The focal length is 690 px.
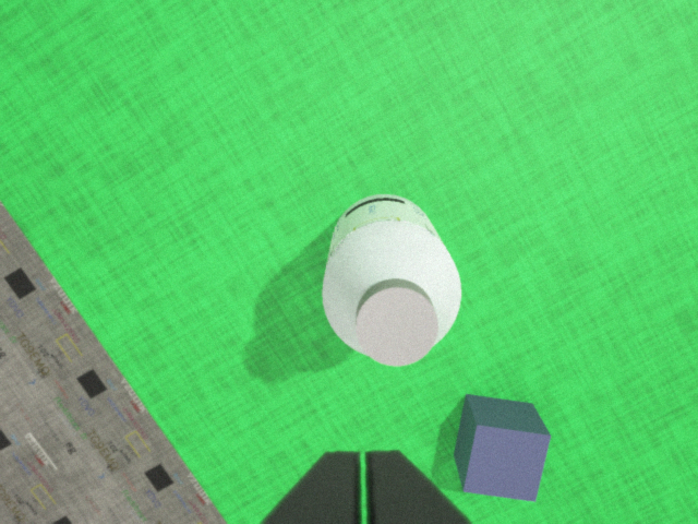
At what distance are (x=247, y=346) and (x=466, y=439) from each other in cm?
13.7

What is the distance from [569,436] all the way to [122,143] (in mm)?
310

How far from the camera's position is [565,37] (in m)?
0.361

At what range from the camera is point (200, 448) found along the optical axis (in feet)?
1.374

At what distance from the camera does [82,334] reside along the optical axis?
1156mm

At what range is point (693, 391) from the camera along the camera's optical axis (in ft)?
1.330

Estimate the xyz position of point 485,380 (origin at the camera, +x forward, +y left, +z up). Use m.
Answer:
(0.406, -0.081, -0.070)

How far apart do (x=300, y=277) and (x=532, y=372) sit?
14.7 centimetres

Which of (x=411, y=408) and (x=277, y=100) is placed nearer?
(x=277, y=100)

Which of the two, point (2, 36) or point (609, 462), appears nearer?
point (2, 36)

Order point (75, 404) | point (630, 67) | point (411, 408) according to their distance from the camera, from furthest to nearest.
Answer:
point (75, 404)
point (411, 408)
point (630, 67)

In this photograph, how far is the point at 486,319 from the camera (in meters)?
0.397

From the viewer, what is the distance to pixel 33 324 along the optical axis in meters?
1.153

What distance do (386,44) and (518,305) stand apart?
16.3cm

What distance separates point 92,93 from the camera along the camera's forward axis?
0.371 m

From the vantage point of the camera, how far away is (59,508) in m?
1.232

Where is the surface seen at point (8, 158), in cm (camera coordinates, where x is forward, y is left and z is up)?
(38.0, 18.9, 5.7)
